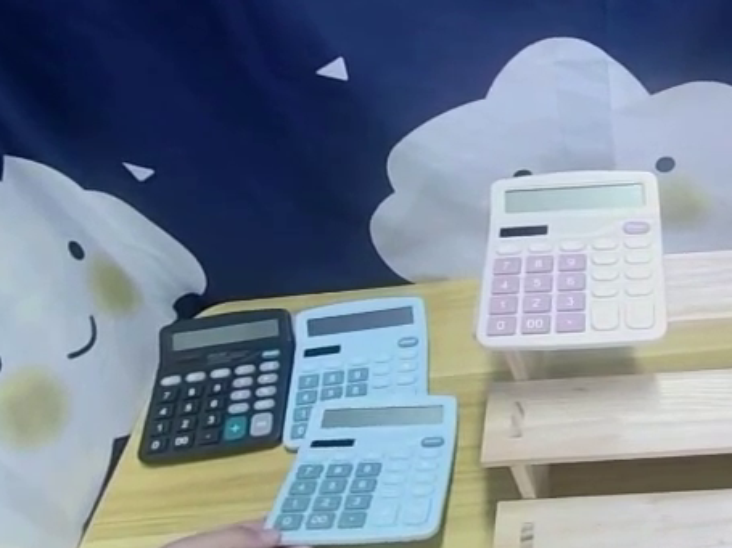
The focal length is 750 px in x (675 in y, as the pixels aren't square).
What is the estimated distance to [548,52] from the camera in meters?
0.592

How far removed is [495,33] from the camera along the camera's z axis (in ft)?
1.933

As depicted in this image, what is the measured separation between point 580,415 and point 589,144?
0.282 meters

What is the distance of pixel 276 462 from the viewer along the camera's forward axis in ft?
2.194

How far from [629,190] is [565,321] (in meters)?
0.120

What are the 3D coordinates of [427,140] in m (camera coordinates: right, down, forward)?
(0.051, -0.128, 0.672)

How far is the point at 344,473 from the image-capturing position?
1.942ft

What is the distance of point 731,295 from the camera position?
440mm

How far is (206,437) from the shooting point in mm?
707

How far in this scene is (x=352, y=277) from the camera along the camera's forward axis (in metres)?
0.805

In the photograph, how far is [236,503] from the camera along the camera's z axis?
655 millimetres

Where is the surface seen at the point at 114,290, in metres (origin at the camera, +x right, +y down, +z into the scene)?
(-0.208, 0.016, 0.767)

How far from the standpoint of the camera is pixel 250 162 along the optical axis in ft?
2.344

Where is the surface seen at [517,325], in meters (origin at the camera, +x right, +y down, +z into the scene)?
(0.089, 0.035, 0.461)
